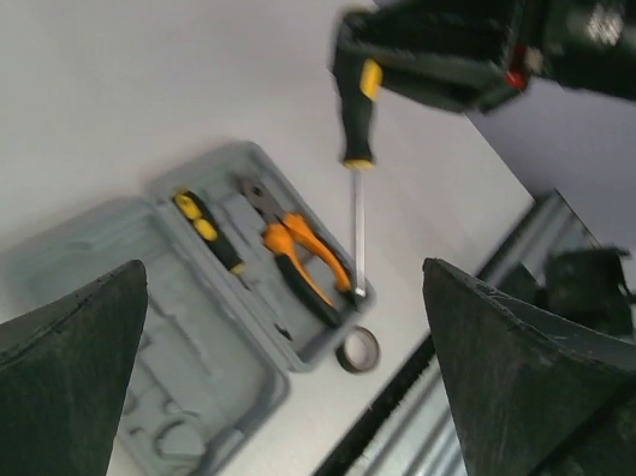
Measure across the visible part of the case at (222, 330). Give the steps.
Real size ≈ 20.4 cm
Edge pixels: (126, 198), (277, 406)
Size in pixels = sqrt((277 - 126)^2 + (406 - 198)^2) = 257 px
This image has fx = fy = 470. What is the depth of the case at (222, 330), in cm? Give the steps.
Distance = focal length * real size / size in pixels = 470 * 20.4 / 257 = 37.3 cm
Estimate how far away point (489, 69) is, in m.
0.22
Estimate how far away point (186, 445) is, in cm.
32.3
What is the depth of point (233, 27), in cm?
55.9
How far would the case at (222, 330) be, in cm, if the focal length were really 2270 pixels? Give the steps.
Distance = focal length * real size / size in pixels = 2270 * 20.4 / 257 = 180.2 cm
